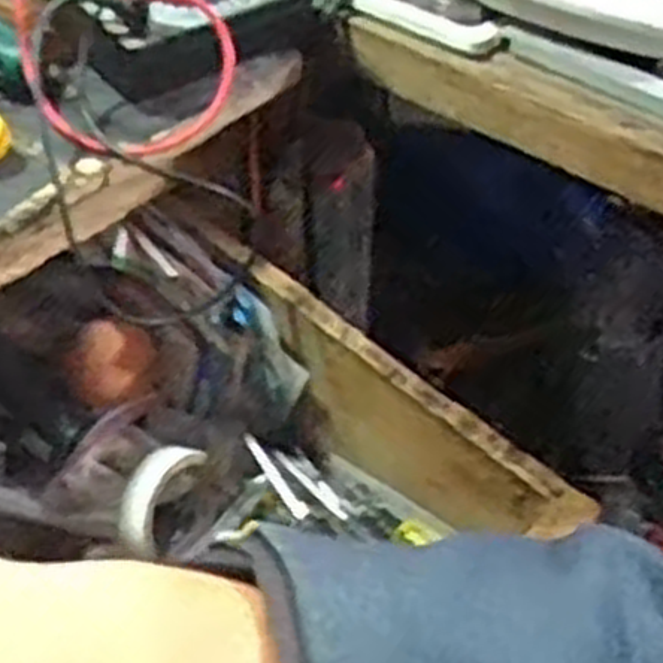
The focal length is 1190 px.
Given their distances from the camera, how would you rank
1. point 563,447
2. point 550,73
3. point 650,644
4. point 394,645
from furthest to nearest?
1. point 563,447
2. point 550,73
3. point 650,644
4. point 394,645

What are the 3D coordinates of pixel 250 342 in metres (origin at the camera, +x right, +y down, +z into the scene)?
(-0.041, 0.006, 0.604)

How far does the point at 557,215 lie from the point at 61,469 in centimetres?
36.3

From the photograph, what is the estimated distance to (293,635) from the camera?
0.268m

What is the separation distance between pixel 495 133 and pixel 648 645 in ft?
1.073

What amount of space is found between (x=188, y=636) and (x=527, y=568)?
106 mm

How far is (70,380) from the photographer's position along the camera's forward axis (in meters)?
0.609

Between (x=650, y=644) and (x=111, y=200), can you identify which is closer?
(x=650, y=644)

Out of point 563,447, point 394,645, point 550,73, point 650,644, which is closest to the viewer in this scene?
point 394,645

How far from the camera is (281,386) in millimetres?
607

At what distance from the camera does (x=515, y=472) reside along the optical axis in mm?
526

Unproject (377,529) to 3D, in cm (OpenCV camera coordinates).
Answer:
(2.2, 9.5, 58.0)

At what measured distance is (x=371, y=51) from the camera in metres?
0.606

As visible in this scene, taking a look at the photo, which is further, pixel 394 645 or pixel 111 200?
pixel 111 200

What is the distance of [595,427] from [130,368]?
0.367 meters

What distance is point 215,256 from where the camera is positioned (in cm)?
60.9

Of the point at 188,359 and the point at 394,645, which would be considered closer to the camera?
the point at 394,645

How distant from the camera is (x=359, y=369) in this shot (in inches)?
22.38

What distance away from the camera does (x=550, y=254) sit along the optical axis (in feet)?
2.623

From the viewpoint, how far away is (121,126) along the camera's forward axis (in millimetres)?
550

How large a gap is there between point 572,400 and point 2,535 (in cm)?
42.5

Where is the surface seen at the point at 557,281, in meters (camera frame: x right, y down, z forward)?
(0.155, -0.034, 0.814)

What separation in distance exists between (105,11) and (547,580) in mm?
335
